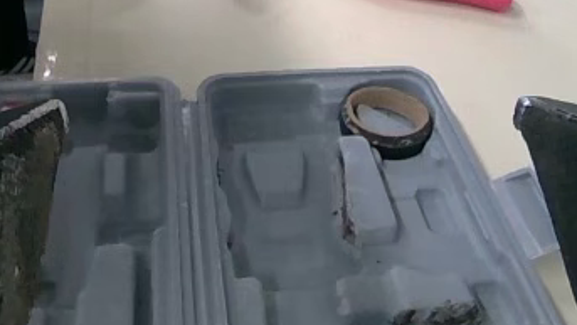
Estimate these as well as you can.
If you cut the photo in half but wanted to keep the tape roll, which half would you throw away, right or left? left
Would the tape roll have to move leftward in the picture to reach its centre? yes
